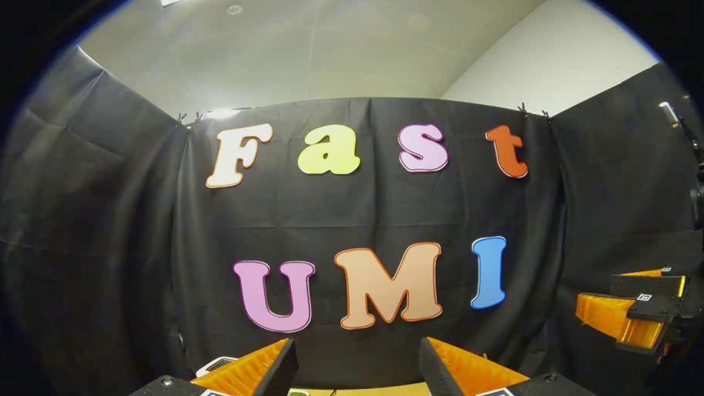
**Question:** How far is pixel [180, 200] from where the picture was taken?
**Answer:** 869 millimeters.

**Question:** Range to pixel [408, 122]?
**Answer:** 897 millimeters.

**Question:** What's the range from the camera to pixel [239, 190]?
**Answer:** 852 millimeters.

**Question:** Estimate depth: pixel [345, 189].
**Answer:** 819 millimeters.

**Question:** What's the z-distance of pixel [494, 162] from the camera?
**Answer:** 802 millimeters.

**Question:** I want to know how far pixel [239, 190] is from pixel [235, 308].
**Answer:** 498 millimeters.

